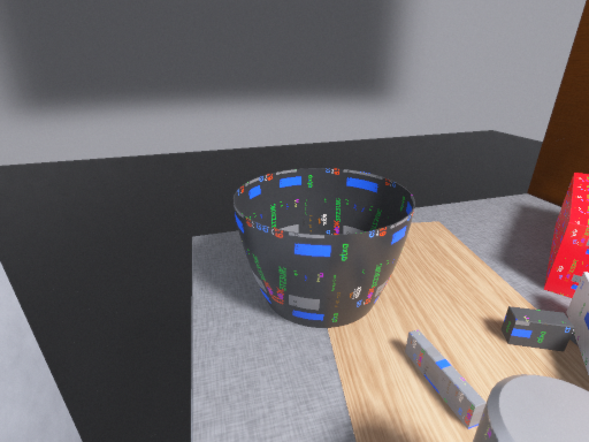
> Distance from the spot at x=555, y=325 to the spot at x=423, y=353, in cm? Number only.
13.9
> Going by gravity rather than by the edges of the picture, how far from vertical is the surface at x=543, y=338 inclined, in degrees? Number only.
0
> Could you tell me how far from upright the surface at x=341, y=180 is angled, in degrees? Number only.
4
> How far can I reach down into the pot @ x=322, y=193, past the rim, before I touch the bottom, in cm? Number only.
12.6
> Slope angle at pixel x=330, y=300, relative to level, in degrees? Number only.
75
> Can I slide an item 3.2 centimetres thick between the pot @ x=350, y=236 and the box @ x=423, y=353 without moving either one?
yes
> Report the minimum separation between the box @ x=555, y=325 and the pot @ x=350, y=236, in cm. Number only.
12.2
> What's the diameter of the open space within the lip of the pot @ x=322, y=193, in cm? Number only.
19.9
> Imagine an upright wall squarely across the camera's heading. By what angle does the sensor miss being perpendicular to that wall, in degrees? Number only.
64
